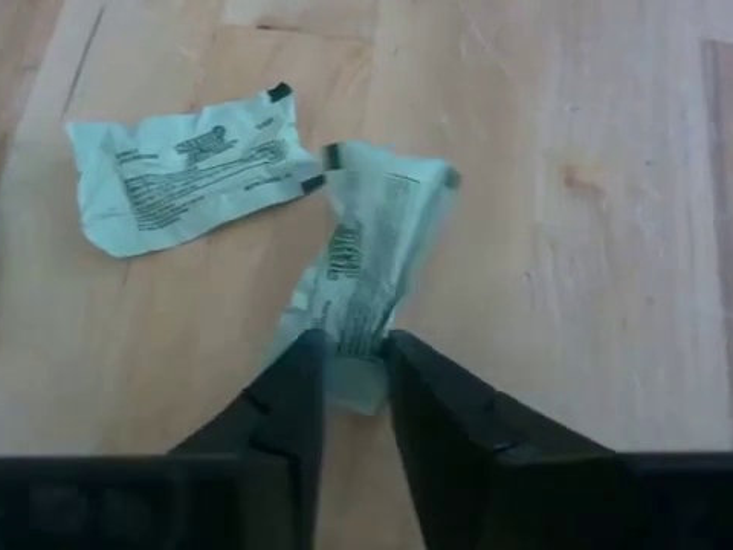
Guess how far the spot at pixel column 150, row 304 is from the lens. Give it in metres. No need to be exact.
0.11
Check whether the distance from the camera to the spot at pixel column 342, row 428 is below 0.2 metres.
Yes
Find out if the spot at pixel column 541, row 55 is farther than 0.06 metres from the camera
Yes
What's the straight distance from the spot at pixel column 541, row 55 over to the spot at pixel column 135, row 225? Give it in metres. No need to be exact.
0.11
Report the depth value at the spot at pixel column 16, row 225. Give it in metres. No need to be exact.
0.11
